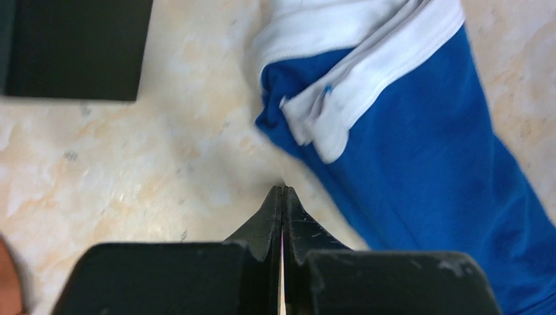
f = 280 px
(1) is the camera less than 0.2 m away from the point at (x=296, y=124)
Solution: Yep
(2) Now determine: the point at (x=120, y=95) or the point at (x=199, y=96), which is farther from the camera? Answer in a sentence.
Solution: Ranking the point at (x=120, y=95) and the point at (x=199, y=96) by depth, the farther comes out as the point at (x=199, y=96).
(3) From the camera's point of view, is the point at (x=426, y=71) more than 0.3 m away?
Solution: Nope
